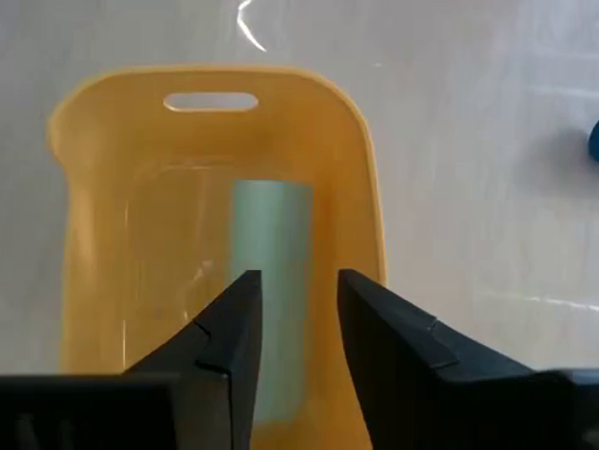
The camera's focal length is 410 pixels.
### If you measured straight from pixel column 384, row 91 to pixel column 457, row 246 with a ruler, what would you get? A rough figure will do.
roughly 82 millimeters

### Please report the distance between the lens and pixel column 94, row 56. A rough figure will do.
185 millimeters.

### which of pixel column 448, row 40 and pixel column 120, row 258 does the camera see from farther away
That would be pixel column 448, row 40.

### What is the distance between the camera and pixel column 384, row 91? A rough figure will do.
203 millimeters from the camera.

### camera to pixel column 457, row 246 distance pls
A rough figure will do.
Looks like 195 millimeters.

